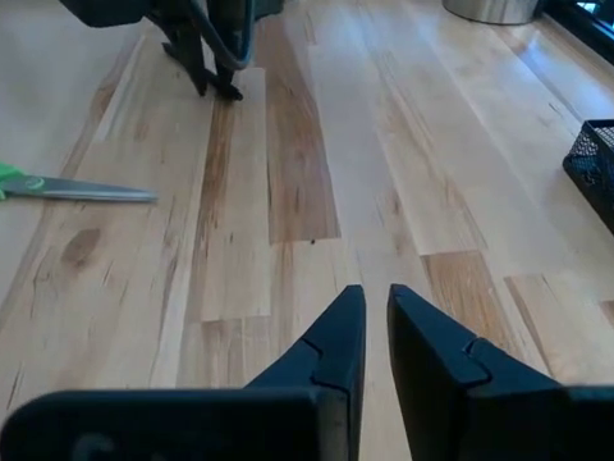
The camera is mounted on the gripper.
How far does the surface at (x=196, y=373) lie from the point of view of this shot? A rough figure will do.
~198 millimetres
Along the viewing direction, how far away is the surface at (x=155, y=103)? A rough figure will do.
~363 millimetres
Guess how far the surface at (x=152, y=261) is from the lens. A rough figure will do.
~245 millimetres
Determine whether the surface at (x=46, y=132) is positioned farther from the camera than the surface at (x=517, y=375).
Yes
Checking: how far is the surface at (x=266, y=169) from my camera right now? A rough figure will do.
~300 millimetres
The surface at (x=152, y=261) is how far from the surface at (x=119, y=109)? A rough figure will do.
~176 millimetres
